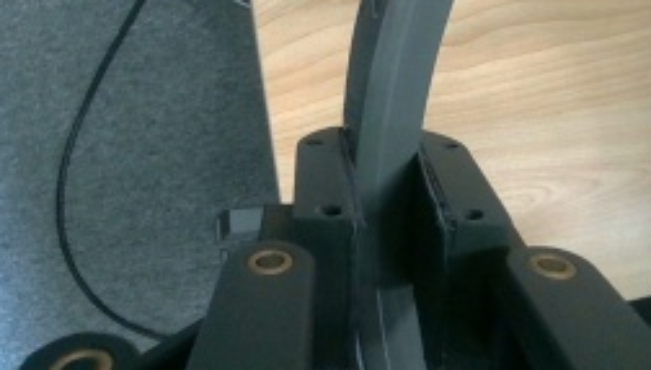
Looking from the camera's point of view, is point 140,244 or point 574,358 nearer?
point 574,358

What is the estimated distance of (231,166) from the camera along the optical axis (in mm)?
987

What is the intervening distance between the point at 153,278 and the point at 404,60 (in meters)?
1.001

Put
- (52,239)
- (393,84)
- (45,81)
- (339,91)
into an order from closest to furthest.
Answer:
(393,84) → (339,91) → (45,81) → (52,239)

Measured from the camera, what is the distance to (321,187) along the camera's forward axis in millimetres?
87

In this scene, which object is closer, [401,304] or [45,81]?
[401,304]

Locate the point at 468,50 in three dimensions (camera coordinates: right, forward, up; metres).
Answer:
(0.090, 0.348, 0.084)

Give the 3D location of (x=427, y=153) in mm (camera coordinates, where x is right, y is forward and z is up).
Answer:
(17, 96, 5)

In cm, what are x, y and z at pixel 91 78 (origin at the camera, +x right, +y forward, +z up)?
(-38.0, 90.1, 17.3)

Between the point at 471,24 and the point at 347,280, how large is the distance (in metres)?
0.298

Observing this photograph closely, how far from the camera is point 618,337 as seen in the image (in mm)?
61

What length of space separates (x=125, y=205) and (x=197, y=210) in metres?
0.123

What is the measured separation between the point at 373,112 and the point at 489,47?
0.941ft

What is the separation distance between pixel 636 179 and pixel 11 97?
88.4 cm

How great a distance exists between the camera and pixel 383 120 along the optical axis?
0.090 meters

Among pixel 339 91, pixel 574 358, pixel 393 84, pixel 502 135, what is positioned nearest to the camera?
pixel 574 358

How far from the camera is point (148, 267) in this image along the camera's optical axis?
101.1 centimetres

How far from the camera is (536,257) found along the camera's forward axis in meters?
0.076

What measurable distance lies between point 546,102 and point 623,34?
0.223 feet

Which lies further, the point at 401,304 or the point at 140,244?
the point at 140,244

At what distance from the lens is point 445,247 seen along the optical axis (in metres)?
0.078

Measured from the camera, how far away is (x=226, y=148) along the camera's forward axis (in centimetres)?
97.5

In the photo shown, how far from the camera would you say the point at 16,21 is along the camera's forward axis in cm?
85.7
